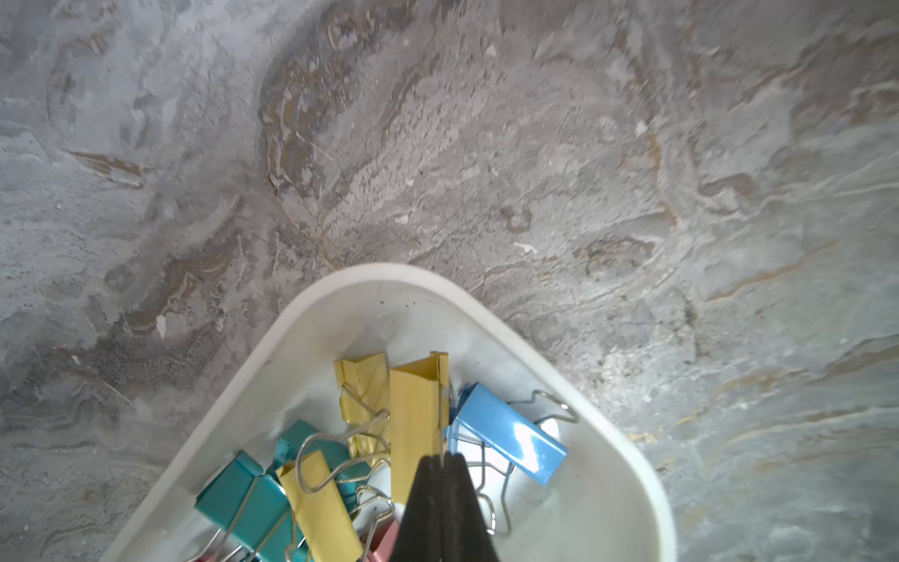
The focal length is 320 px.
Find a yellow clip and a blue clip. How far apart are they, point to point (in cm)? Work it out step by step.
Yellow clip: at (320, 510), depth ≈ 15.2 cm
Blue clip: at (485, 416), depth ≈ 14.8 cm
Offset in the image plane ≈ 9.0 cm
Depth offset = 15.2 - 14.8 = 0.4 cm
Total distance = √(offset in the image plane² + depth offset²) = √(9.0² + 0.4²) = 9.0 cm
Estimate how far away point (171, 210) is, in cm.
18.1
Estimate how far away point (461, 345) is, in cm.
17.0
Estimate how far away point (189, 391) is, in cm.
18.5
